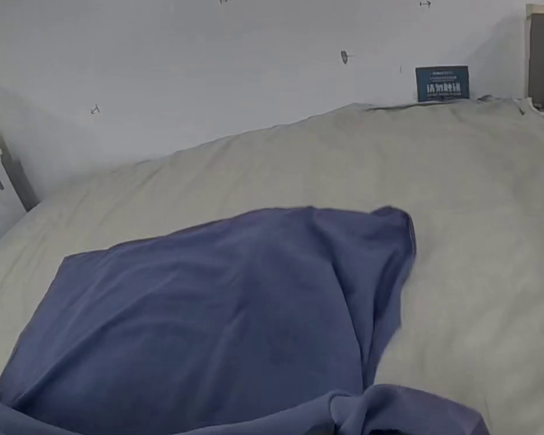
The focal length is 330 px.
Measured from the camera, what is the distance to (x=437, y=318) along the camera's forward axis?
0.262 meters

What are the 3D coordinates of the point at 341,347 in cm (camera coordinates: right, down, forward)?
(5.6, 10.9, 25.8)

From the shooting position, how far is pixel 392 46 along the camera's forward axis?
0.935 meters

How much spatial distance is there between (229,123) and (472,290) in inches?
41.26

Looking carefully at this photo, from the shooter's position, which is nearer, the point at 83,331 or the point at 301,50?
the point at 83,331

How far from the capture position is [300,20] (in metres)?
0.958

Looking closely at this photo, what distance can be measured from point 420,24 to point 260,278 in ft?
3.200

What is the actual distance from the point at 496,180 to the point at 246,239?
0.367 metres

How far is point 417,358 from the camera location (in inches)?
9.33

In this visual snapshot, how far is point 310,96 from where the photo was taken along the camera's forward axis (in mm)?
1074

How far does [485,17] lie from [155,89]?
113.7 centimetres

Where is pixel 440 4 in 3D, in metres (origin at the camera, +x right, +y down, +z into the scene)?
(0.463, -0.704, 0.825)

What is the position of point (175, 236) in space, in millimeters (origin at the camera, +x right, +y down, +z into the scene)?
(-155, 26, 525)

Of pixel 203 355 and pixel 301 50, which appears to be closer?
pixel 203 355

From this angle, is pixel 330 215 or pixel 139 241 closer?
pixel 330 215

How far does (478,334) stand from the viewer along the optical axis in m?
0.232

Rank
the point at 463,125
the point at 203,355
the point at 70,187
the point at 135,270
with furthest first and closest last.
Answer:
the point at 70,187 > the point at 463,125 > the point at 135,270 > the point at 203,355

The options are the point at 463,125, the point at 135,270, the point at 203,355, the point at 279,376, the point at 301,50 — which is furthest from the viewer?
the point at 301,50

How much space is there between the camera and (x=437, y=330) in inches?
9.93

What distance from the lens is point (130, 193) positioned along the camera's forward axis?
86.0 centimetres

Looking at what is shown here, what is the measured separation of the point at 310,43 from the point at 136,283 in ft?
2.921

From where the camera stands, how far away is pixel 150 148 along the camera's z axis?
1280 mm

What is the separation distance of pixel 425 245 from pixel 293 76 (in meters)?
0.871
